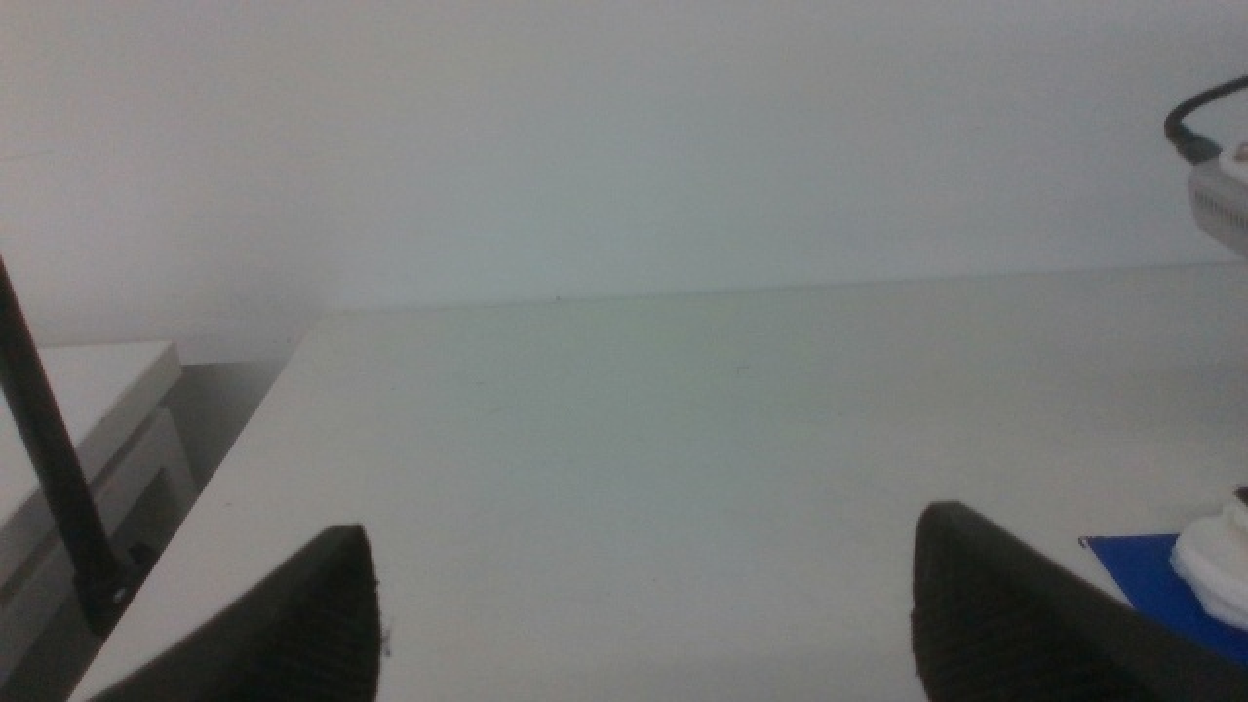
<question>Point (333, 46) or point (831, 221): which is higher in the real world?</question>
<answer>It's point (333, 46).</answer>
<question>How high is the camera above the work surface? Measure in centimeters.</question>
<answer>The camera is at 25.4 centimetres.</answer>
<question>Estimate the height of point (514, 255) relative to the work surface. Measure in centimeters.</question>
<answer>It's 4.2 centimetres up.</answer>
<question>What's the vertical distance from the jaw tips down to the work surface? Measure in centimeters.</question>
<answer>I'd estimate 17.5 centimetres.</answer>
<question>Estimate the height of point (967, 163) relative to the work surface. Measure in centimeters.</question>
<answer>Its height is 8.8 centimetres.</answer>
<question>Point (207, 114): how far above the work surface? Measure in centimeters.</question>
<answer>Its height is 15.2 centimetres.</answer>
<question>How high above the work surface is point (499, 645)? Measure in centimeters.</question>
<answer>Its height is 0.0 centimetres.</answer>
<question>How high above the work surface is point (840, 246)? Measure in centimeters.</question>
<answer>It's 3.4 centimetres up.</answer>
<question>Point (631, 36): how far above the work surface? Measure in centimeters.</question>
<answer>Its height is 18.4 centimetres.</answer>
